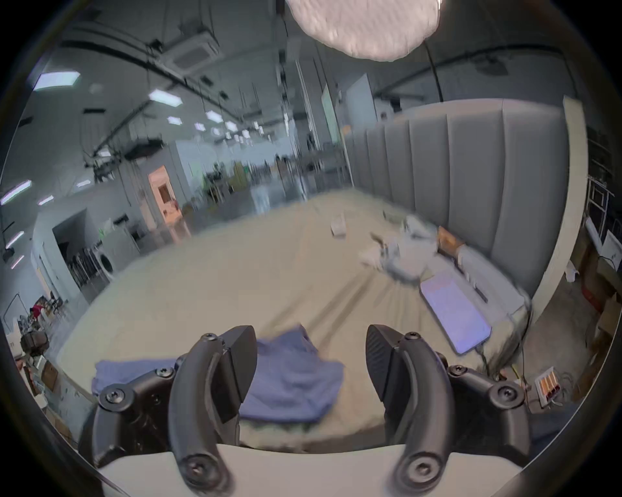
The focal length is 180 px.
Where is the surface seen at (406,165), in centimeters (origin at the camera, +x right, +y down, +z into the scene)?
(33.4, -29.0, 54.6)

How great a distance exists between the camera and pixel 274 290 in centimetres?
46.0

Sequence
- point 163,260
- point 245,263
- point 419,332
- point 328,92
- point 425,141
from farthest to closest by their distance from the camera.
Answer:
point 328,92, point 163,260, point 245,263, point 425,141, point 419,332

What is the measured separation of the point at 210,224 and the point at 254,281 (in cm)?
391.1

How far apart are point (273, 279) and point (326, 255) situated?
0.17 meters

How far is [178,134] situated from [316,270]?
327.00 inches

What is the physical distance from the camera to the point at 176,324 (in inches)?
15.81

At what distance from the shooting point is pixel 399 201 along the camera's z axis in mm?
676

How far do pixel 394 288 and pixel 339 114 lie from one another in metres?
4.22

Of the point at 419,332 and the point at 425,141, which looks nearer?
the point at 419,332

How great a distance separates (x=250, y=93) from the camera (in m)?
5.40

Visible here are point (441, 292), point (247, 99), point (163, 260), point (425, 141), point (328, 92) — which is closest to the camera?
point (441, 292)

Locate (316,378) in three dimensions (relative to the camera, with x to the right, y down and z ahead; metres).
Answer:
(0.007, 0.193, 0.231)

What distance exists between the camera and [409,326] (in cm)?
27.9

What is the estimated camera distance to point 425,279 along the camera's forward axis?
0.36 metres

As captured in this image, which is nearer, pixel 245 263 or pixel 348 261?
pixel 348 261

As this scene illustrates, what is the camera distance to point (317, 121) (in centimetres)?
495.7

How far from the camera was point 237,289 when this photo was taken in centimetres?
49.5

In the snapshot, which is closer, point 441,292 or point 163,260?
point 441,292

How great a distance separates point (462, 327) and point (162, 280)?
1035mm

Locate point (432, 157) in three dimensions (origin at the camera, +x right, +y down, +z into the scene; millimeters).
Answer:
(351, -264, 414)

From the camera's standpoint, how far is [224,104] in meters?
5.38

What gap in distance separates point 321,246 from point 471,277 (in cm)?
43.8
